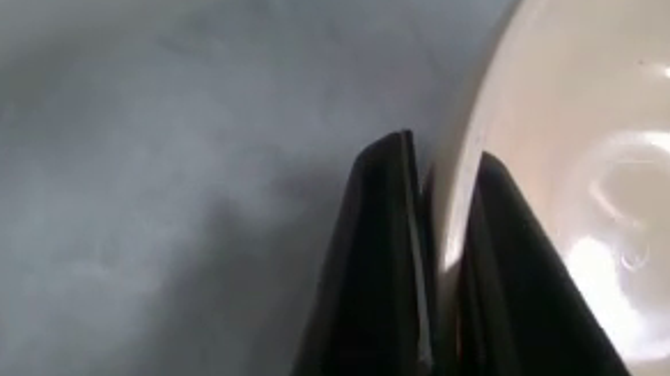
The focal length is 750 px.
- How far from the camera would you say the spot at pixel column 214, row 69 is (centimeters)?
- About 71.7 centimeters
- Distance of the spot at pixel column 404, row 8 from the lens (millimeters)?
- About 733 millimeters
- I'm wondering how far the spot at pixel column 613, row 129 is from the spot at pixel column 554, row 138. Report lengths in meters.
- About 0.016 meters
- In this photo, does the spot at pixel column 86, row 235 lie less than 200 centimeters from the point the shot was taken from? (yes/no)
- Yes
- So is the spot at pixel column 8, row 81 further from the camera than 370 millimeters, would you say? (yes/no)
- Yes
